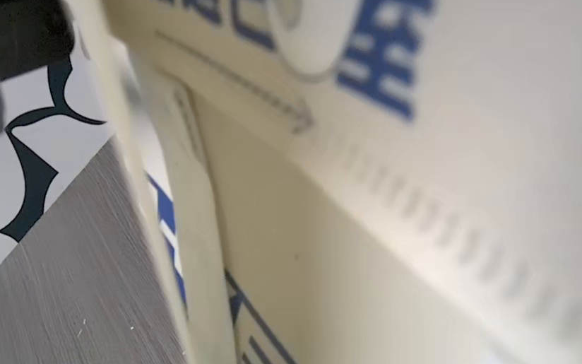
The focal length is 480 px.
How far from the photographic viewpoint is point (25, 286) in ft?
1.69

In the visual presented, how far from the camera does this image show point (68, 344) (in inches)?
16.53

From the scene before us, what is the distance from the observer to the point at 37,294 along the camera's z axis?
0.49 metres

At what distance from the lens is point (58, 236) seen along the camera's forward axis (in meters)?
0.54

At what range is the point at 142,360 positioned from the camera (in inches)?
14.39

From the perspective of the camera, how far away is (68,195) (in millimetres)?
580

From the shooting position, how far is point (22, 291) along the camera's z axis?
511 mm

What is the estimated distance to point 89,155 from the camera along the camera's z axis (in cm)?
65.0

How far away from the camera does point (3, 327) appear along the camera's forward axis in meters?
0.49
